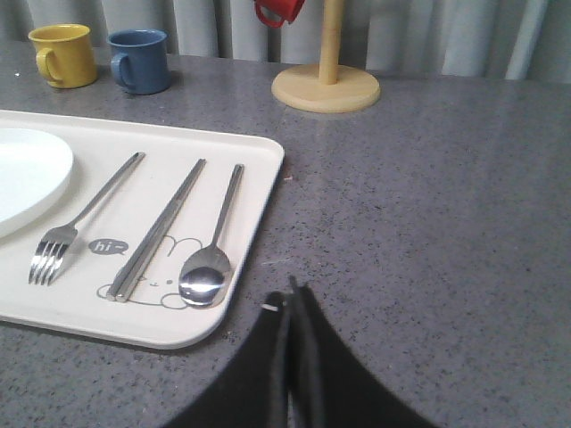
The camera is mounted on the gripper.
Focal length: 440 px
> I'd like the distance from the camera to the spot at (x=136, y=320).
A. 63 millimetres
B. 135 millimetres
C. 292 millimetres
C.
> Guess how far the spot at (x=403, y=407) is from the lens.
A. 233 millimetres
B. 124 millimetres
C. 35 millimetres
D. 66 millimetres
D.
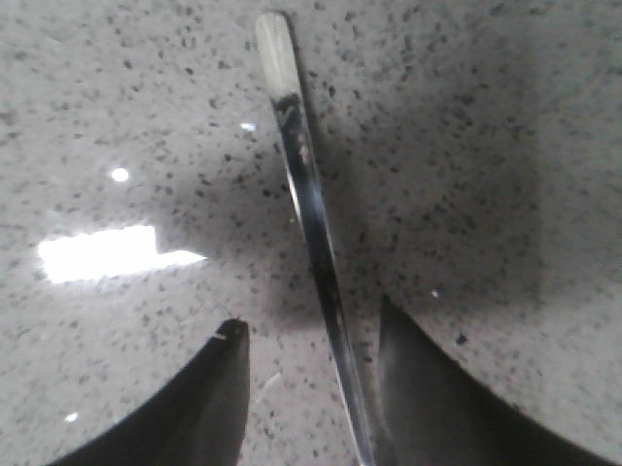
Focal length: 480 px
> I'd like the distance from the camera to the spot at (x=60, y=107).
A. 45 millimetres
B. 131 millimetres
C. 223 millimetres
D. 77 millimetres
B.
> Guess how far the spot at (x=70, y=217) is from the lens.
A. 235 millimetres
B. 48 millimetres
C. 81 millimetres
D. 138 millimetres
D.
